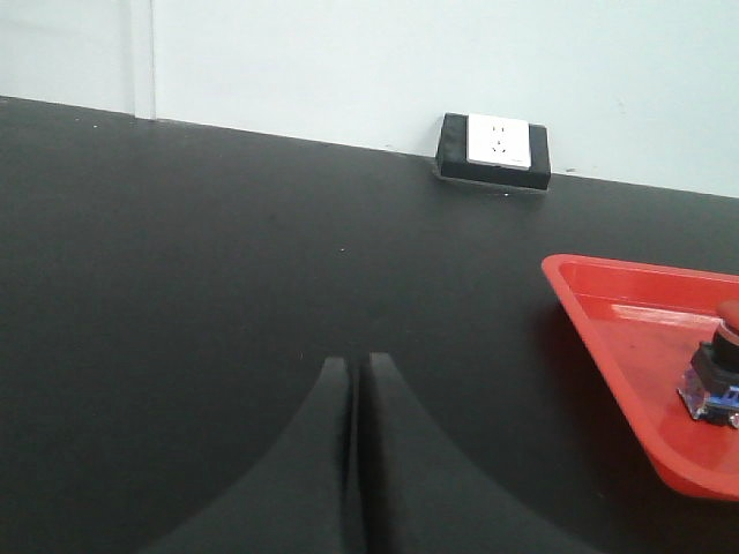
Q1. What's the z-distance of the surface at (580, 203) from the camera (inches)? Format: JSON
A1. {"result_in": 29.3}

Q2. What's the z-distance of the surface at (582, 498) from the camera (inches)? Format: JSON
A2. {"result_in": 12.1}

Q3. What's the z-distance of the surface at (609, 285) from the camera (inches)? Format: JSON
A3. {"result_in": 20.0}

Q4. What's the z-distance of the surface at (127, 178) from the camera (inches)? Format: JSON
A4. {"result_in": 24.5}

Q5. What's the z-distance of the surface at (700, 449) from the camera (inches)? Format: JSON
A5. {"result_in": 13.7}

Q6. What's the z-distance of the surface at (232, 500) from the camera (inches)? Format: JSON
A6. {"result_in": 2.7}

